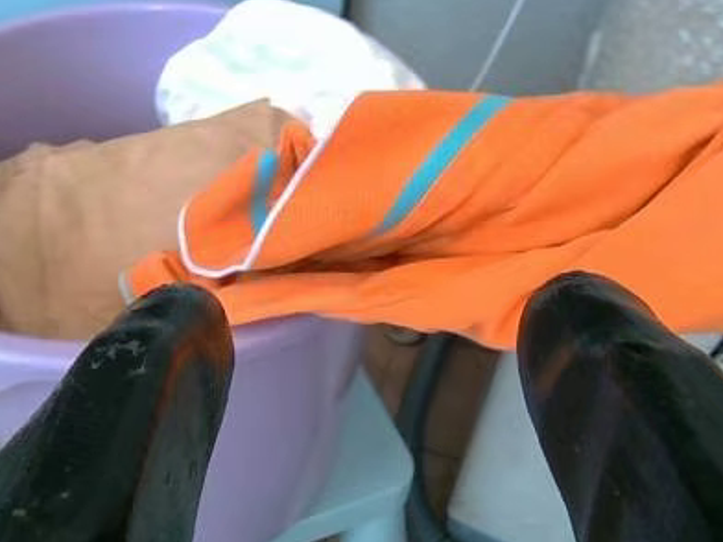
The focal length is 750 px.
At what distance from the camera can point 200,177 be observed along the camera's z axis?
16.92 inches

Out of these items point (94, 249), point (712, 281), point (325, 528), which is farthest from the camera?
point (325, 528)

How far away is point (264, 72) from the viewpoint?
0.510 metres

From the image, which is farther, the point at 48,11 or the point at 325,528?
the point at 325,528

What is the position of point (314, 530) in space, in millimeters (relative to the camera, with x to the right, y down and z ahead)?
(-38, 202, 578)

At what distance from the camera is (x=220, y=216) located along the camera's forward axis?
30.2cm

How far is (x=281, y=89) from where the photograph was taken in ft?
1.664

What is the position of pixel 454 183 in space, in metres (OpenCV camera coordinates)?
(0.033, -0.032, 0.273)

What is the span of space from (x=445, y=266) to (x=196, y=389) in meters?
0.198

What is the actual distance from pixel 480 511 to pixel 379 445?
21.8 cm

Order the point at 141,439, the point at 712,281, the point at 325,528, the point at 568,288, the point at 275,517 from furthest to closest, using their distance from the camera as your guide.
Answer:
the point at 325,528, the point at 275,517, the point at 712,281, the point at 568,288, the point at 141,439

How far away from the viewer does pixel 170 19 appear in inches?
20.15

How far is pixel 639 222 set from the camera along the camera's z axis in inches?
10.63

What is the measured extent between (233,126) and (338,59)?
0.082m

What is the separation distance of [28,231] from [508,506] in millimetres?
556

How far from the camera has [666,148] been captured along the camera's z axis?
26.2 cm

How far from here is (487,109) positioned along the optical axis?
0.280m

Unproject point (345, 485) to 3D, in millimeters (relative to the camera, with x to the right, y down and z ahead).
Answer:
(-14, 173, 599)

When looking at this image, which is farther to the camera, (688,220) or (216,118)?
(216,118)

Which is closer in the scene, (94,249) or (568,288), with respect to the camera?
(568,288)

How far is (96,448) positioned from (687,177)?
0.242 metres

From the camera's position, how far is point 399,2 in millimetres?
996

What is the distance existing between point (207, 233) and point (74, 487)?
0.816ft
